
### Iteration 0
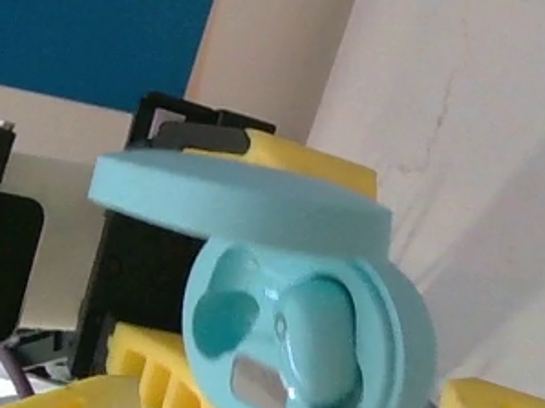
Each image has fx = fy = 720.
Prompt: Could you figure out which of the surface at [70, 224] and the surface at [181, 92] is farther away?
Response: The surface at [181, 92]

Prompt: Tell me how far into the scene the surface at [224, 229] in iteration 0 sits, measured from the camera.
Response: About 10.2 centimetres


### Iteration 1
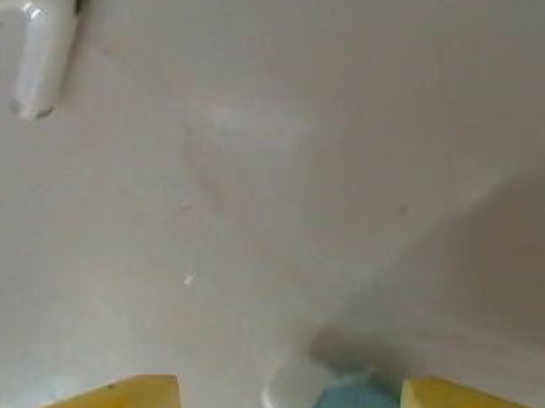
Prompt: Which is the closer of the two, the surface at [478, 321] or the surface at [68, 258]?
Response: The surface at [478, 321]

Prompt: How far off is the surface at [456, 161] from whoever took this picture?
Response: About 9.0 centimetres

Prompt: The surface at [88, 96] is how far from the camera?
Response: About 11.0 centimetres


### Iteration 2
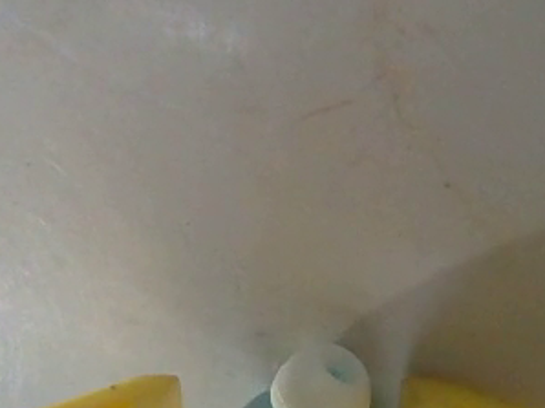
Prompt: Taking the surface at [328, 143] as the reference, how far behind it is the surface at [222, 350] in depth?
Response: About 2.6 centimetres

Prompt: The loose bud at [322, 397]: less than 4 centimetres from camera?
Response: No

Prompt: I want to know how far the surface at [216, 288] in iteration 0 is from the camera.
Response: About 15.2 centimetres

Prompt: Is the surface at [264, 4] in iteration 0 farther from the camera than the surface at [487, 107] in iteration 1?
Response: Yes

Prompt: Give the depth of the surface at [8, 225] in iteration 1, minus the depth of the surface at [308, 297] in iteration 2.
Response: 4.4 centimetres

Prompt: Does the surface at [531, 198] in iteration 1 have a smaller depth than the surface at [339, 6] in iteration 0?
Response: Yes

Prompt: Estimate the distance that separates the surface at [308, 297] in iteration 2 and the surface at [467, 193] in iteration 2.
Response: About 2.6 centimetres

